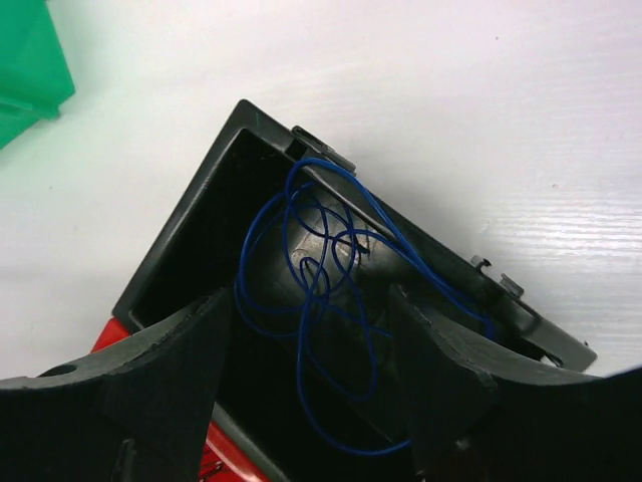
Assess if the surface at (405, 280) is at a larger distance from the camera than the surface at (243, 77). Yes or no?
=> No.
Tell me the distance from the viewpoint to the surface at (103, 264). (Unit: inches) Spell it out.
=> Twelve inches.
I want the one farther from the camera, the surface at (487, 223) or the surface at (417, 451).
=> The surface at (487, 223).
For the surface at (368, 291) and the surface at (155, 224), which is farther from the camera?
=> The surface at (155, 224).
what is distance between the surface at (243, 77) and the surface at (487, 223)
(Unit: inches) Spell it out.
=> Seven inches.
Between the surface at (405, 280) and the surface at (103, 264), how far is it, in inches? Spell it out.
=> Nine inches.
